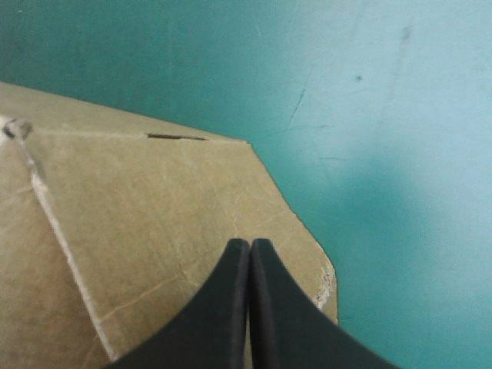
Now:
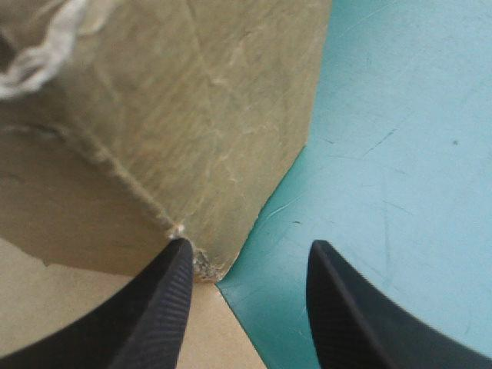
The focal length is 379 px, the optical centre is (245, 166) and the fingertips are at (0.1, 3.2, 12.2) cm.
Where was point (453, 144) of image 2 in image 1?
[357, 80]
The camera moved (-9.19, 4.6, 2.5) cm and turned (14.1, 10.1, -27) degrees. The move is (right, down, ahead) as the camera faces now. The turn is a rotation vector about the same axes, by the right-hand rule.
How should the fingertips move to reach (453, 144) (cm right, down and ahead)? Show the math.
In image 1: (357, 80)
Lens distortion: small
With the camera's turn undone = (357, 80) rotated by (-14.1, -10.1, 27) degrees = (293, 215)
Parallax in x = 293 − 453 = -160 px
Pixels from centre = 293 − 245 = 48 px
Depth = (focal length × move right − pixels from centre × move ahead) / parallax = (379 × (-9.19) − 48 × 2.5) / (-160) = (-3483.01 − 120) / (-160) = -3603.01 / (-160) = 22.5 cm
Right of the camera = (x − centre x) × depth / focal length = (453 − 245) × 22.5 / 379 = 12.3 cm
Down from the camera = (y − centre y) × depth / focal length = (144 − 166) × 22.5 / 379 = -1.3 cm
Offset = (right, down, depth) − fingertips = (12.3, -1.3, 22.5) − (0.1, 3.2, 12.2) = (12.2, -4.5, 10.3) cm
Between the fingers? no
